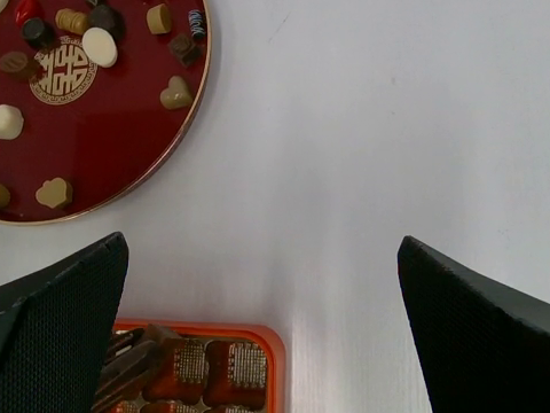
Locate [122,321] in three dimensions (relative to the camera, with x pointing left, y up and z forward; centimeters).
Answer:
(11.2, -8.4, 32.9)

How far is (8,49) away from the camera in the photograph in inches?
16.73

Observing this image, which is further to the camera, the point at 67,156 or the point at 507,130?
the point at 67,156

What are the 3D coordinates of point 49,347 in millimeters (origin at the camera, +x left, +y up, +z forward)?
(49, -31, 98)

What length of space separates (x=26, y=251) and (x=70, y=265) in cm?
32.1

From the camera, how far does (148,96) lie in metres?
0.39

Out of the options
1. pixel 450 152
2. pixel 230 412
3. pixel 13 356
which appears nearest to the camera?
pixel 13 356

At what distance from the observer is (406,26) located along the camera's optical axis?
0.38m

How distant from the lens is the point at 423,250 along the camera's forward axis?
12.9 centimetres

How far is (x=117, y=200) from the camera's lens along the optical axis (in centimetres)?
38.4

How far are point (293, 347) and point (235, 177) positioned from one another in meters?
0.14

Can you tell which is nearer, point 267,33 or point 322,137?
point 322,137

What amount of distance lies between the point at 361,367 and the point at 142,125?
0.873 ft

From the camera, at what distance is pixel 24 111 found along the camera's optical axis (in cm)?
41.0

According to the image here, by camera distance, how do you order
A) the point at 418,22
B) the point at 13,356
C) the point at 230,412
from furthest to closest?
the point at 418,22 > the point at 230,412 > the point at 13,356

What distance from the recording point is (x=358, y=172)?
1.175ft

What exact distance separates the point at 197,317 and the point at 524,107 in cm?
30.5

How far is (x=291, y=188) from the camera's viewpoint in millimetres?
364

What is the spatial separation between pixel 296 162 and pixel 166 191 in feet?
0.37

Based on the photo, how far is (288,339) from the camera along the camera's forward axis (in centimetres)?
34.3

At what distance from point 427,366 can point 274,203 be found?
0.811ft

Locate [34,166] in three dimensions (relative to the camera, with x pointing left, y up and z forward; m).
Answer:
(0.216, 0.036, 0.397)

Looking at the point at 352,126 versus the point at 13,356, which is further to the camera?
the point at 352,126
